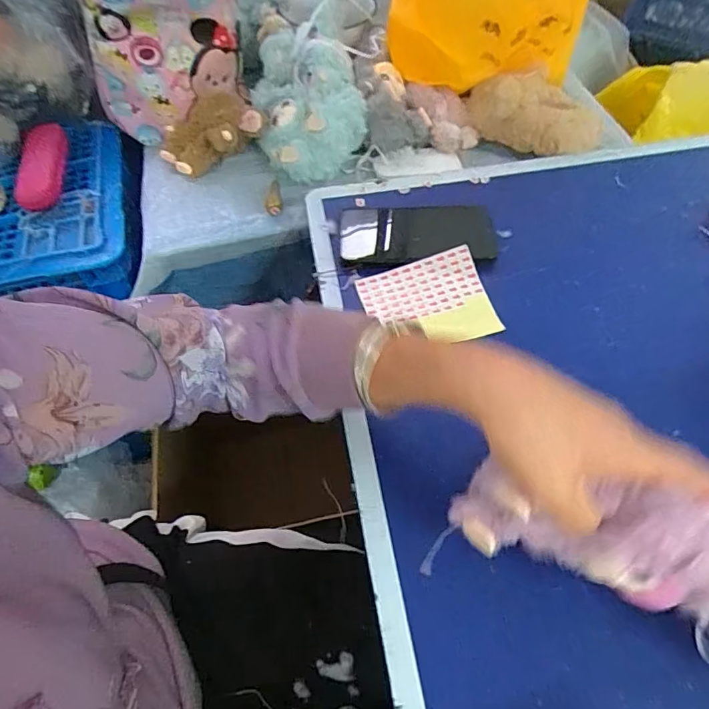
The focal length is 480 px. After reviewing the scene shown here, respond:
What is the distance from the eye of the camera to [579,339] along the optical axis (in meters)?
0.46

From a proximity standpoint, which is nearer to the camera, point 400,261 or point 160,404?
point 160,404

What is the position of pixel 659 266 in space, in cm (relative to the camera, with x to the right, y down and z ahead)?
(31.7, -9.1, 50.2)

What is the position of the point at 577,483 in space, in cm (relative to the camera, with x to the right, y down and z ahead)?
(12.6, 7.3, 27.2)

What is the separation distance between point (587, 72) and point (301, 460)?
123.1cm

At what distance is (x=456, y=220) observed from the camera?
51.4cm

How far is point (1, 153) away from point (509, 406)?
0.74 metres

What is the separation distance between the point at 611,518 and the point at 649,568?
33mm

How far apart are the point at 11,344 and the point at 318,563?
33.3 cm

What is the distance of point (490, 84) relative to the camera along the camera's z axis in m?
0.61

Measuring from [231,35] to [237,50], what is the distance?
2.5 centimetres

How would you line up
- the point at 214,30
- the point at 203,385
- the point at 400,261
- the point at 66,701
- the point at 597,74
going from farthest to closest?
the point at 597,74
the point at 214,30
the point at 400,261
the point at 203,385
the point at 66,701

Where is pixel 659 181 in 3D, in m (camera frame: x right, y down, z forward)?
(0.355, -0.201, 0.561)

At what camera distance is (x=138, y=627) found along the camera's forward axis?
390mm

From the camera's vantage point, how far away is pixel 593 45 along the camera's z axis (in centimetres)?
120.1

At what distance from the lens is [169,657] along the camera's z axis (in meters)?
0.40

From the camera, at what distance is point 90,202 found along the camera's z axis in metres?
0.58

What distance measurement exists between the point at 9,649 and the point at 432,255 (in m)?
0.43

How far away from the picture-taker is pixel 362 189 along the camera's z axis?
1.850 feet

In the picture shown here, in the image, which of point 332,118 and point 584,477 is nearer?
point 584,477

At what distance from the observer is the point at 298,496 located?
0.96m

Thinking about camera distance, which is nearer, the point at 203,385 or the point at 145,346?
the point at 145,346

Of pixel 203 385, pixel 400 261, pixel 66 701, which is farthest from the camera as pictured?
pixel 400 261
